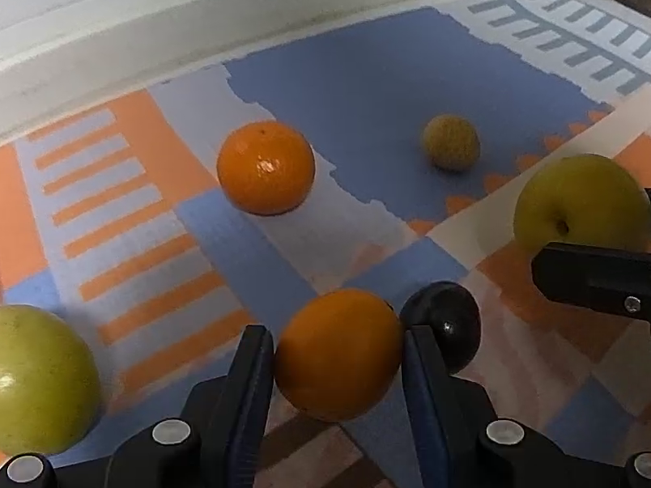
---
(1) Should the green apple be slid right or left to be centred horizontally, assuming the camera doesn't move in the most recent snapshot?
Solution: right
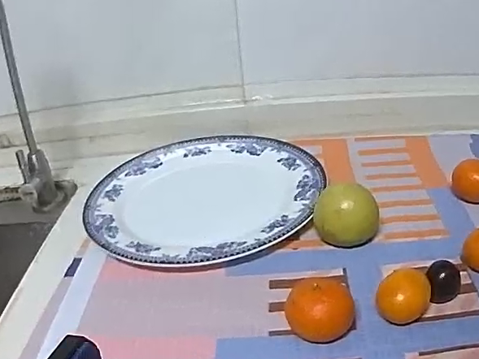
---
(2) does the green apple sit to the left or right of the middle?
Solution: right
